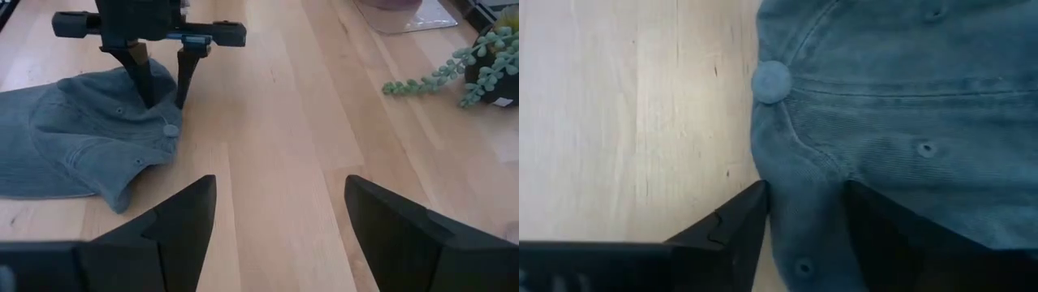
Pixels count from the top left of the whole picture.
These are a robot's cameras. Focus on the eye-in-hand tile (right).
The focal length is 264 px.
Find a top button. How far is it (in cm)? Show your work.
Pixel: (772, 81)
Opposite edges: (771, 61), (771, 103)
Size in the image = 103 - 61 = 42 px
Real size ≈ 1.8 cm
Distance from the camera = focal length * real size / size in the image = 264 * 1.8 / 42 = 11.3 cm
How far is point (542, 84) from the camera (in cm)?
10.4
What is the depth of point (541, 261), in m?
0.035
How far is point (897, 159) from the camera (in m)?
0.101
